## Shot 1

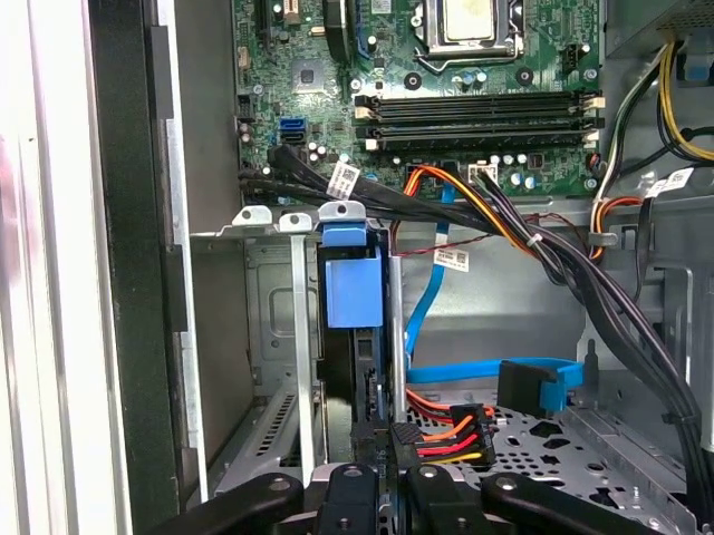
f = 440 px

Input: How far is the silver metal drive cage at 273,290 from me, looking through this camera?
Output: ~32.4 centimetres
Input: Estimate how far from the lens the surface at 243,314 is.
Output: ~31.2 centimetres
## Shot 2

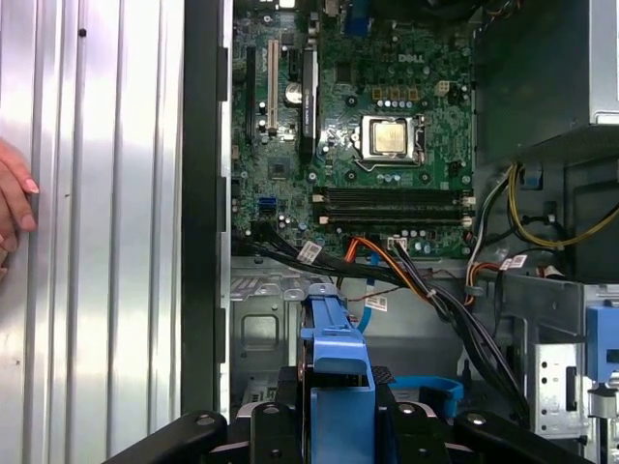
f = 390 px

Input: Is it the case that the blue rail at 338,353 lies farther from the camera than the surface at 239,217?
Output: no
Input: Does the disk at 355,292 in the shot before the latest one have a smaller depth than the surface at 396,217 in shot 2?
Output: yes
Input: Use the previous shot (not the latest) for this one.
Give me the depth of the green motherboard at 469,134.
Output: ~28.6 centimetres
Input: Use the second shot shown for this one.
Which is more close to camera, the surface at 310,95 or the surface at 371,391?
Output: the surface at 371,391
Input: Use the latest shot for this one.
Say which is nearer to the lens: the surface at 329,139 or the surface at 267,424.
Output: the surface at 267,424
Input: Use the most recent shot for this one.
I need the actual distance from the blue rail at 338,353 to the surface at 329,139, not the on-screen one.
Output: ~28.9 centimetres
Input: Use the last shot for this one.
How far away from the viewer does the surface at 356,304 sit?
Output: ~34.5 centimetres
